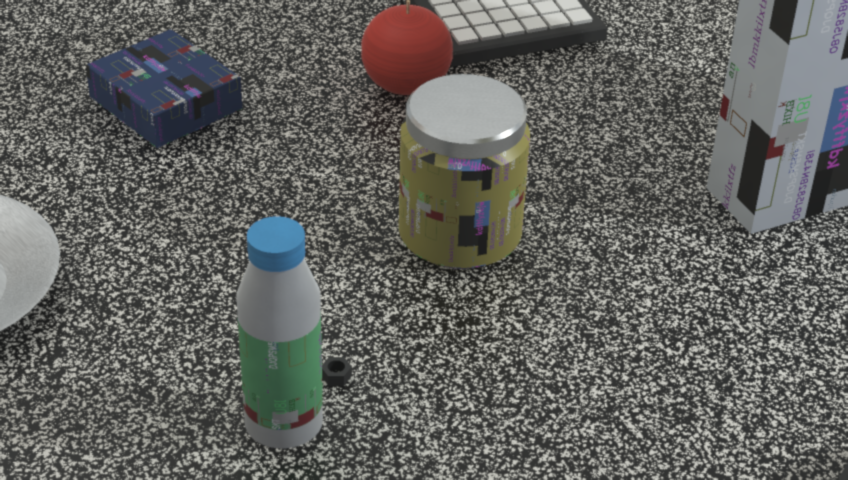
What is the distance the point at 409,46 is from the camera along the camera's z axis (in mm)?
1124

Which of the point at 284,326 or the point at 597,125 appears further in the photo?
the point at 597,125

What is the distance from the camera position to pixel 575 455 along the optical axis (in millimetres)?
892

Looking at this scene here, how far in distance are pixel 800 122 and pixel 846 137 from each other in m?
0.047

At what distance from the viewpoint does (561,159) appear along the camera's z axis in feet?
3.643

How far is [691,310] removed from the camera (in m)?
0.990

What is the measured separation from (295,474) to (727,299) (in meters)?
0.305

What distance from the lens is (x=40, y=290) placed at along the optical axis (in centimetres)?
95.8

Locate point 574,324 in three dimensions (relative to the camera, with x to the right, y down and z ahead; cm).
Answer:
(9.3, 5.2, 97.7)

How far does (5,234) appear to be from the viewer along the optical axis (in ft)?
3.323

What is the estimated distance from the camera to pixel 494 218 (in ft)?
3.241

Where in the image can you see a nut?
(336, 366)

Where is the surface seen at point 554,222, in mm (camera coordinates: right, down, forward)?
(87, -12, 1055)

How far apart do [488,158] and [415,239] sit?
0.269 feet

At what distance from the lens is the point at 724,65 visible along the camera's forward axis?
121.0 cm

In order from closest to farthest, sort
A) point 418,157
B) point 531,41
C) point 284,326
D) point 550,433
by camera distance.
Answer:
1. point 284,326
2. point 550,433
3. point 418,157
4. point 531,41

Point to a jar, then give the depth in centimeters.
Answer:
(463, 171), 95.8 centimeters

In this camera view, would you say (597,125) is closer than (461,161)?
No

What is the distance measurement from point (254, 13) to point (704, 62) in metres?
0.355
